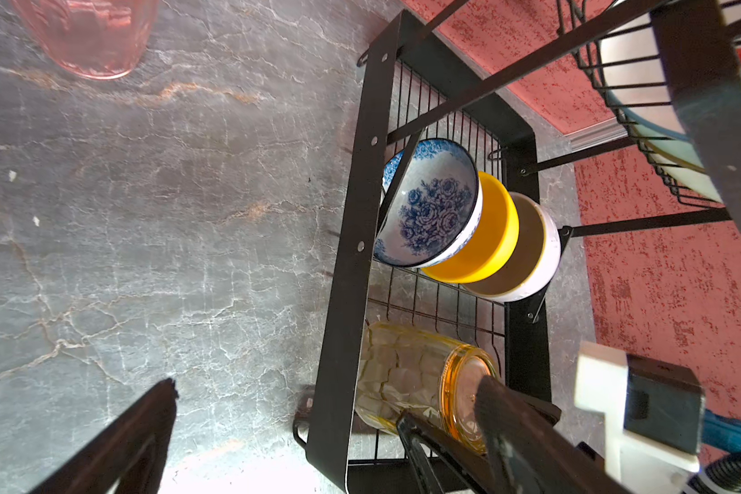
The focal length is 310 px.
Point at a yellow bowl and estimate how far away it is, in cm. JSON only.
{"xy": [489, 247], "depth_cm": 27.0}
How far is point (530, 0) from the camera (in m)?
0.46
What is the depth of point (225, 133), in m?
0.27
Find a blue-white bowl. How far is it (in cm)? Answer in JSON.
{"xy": [435, 211], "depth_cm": 30.8}
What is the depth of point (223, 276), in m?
0.24
